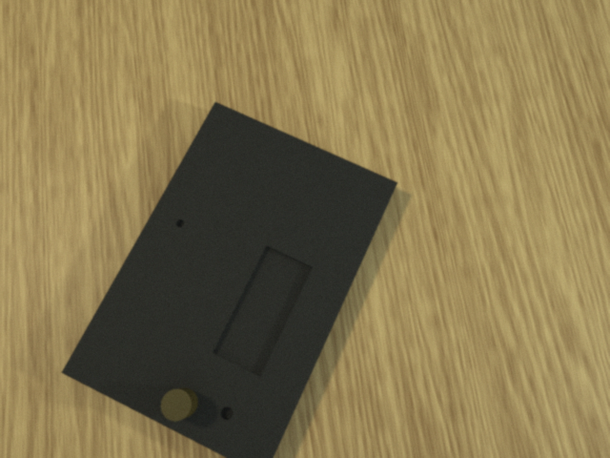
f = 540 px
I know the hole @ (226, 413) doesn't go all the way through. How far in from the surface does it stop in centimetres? approximately 0.4 cm
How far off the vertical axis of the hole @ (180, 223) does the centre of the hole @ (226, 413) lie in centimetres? approximately 9.6 cm
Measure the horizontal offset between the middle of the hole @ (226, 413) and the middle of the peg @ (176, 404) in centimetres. approximately 2.1 cm
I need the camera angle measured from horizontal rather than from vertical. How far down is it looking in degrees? approximately 76 deg
